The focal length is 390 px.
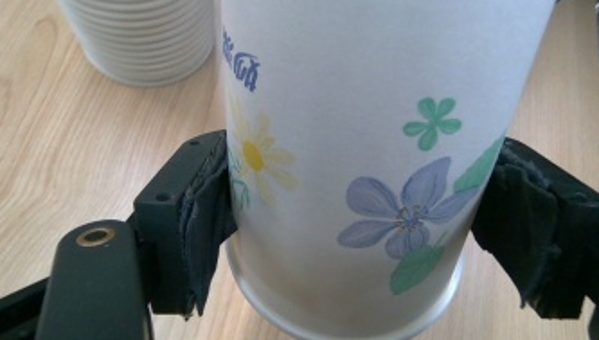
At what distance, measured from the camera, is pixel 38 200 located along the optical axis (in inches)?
7.26

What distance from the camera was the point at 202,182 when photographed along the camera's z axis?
81mm

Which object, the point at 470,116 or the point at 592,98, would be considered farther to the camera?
the point at 592,98

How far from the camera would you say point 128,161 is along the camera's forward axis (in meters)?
0.197

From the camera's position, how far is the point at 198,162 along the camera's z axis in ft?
0.283

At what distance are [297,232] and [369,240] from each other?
0.046ft

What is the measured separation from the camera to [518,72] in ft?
0.200

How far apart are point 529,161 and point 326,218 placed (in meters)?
0.048

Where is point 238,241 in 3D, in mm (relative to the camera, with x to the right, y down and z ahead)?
(-15, 17, 96)

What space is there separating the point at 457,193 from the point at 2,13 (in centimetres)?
25.5

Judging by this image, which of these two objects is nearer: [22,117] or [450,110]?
[450,110]

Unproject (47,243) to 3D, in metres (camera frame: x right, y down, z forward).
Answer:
(-0.113, 0.033, 0.179)

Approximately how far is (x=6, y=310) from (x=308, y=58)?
6.1 cm

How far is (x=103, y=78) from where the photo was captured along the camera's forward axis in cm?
21.0

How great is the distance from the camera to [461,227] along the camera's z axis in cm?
8.2

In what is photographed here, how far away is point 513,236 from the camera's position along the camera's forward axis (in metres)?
0.085

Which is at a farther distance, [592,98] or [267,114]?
[592,98]

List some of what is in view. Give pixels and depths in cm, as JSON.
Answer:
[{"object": "worktop", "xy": [9, 144], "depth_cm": 19.1}, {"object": "cup", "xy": [369, 134], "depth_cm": 6.1}]
